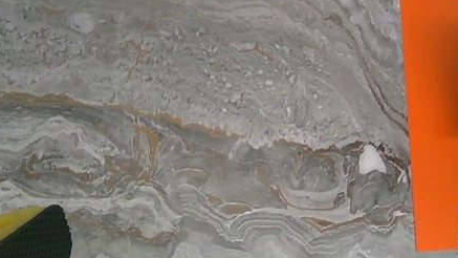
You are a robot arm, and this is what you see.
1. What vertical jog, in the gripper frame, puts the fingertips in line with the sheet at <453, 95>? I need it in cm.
down: 7.2
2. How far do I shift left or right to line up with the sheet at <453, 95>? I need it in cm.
right: 14.0
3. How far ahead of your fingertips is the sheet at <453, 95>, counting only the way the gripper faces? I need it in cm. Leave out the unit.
19.9
